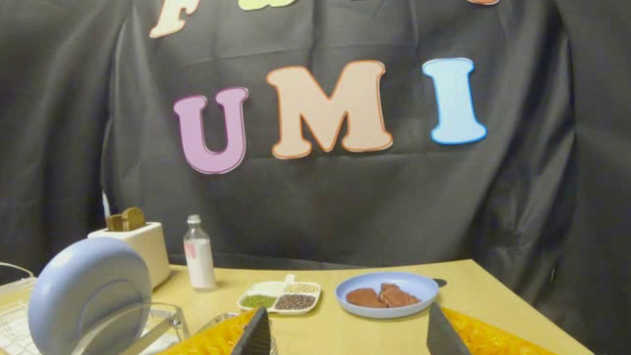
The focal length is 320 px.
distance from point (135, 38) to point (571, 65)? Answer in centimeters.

164.5 cm

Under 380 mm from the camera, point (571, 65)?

No

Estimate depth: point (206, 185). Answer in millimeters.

1050 mm

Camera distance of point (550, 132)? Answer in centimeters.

76.6 cm

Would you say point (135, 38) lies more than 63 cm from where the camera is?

Yes

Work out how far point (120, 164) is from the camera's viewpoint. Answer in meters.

1.083 m

